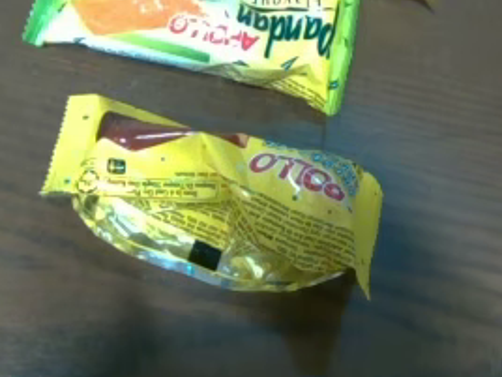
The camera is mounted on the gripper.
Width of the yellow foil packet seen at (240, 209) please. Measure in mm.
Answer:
approximately 47 mm
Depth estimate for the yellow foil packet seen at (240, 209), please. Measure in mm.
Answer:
approximately 185 mm
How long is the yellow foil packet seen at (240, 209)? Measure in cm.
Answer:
approximately 10.3 cm
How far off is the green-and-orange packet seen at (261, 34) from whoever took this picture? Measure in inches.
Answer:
approximately 8.8 in
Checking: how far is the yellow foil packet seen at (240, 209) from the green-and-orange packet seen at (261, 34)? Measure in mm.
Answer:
approximately 70 mm
